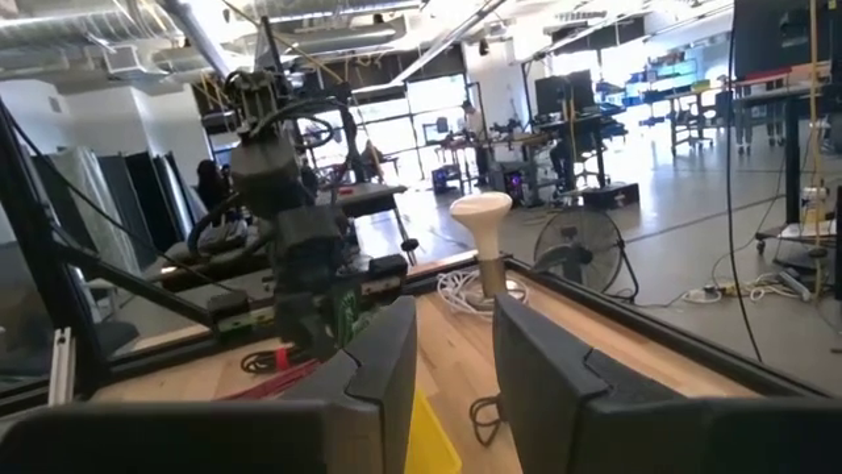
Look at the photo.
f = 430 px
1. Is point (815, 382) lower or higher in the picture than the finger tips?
lower
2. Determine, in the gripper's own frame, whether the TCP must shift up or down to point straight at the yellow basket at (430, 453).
down
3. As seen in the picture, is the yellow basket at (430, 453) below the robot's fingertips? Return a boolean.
true
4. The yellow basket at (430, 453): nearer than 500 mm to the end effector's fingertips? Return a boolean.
true
